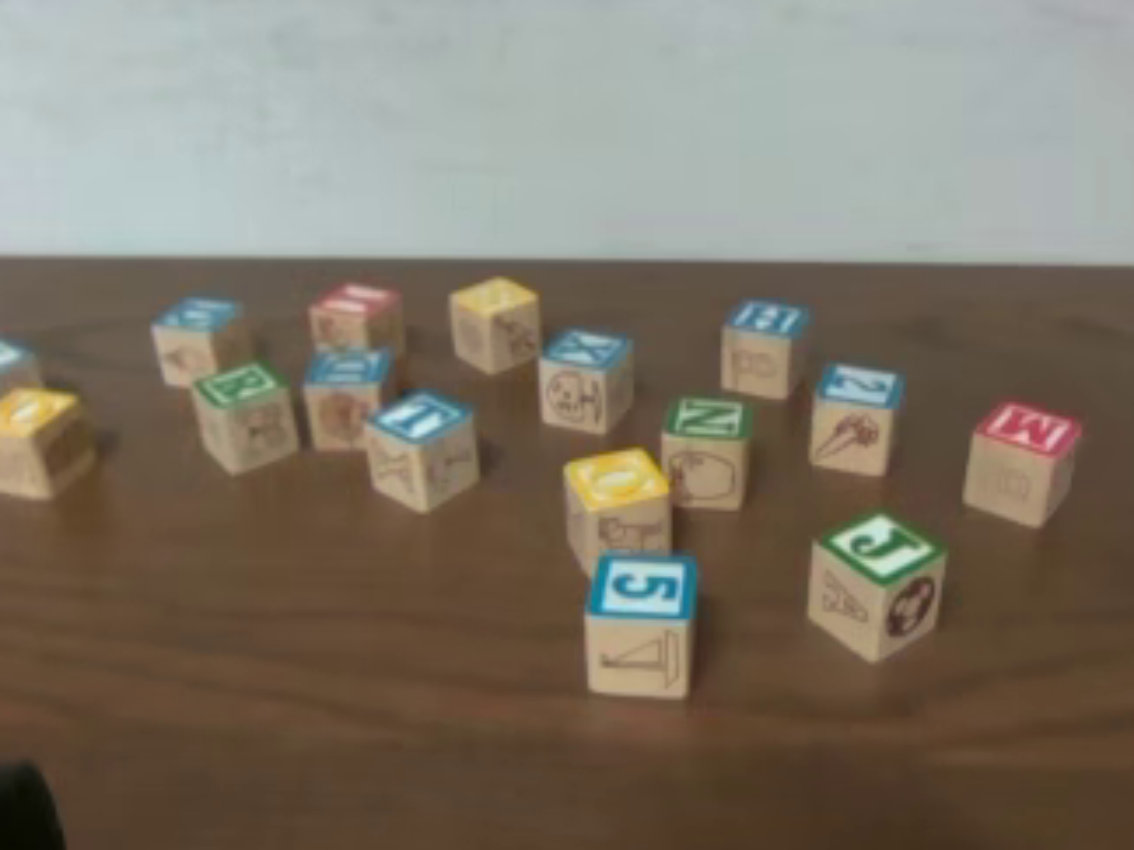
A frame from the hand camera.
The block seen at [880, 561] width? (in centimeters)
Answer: I'd say 3.9 cm.
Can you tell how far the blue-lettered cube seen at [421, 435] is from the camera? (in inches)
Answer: It's roughly 16.2 in from the lens.
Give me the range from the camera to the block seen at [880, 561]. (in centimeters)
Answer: About 34.4 cm.
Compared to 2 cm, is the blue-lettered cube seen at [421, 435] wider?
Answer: Yes
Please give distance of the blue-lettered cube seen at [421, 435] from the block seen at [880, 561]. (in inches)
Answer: The distance is about 6.7 in.
